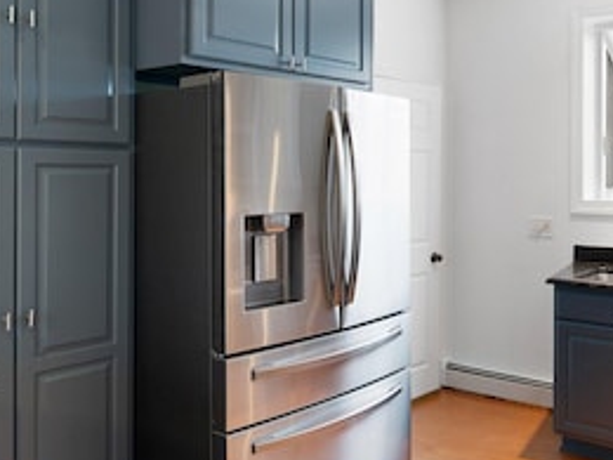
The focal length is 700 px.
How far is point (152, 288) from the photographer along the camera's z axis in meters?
2.61

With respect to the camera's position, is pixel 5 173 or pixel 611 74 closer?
pixel 5 173

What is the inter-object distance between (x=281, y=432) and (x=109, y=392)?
24.1 inches

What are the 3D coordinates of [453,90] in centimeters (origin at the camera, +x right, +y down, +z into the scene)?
(93, -88, 430)

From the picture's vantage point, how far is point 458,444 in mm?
3605

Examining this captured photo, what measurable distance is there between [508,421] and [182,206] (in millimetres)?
2352

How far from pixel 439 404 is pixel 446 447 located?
2.06 ft

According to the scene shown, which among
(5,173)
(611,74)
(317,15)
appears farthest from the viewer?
(611,74)

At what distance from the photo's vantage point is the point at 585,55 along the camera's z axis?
365cm

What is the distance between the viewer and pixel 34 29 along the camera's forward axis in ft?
7.86

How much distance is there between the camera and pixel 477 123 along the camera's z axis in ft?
13.7

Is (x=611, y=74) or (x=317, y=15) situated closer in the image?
(x=317, y=15)

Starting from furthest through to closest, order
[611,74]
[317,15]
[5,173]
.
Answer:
[611,74] > [317,15] > [5,173]

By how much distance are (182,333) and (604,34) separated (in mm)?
2770

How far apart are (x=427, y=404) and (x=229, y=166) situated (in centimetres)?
248

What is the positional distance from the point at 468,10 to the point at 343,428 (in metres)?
2.72

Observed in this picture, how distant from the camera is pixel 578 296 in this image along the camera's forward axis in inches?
123

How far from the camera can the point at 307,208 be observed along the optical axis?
2.50 m

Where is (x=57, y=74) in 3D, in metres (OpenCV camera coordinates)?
(-0.76, -0.51, 2.46)

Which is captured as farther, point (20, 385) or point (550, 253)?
point (550, 253)

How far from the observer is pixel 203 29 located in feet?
8.16

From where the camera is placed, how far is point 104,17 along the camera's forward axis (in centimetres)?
255

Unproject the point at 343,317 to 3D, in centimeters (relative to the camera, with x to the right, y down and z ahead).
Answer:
(15, 31, 261)
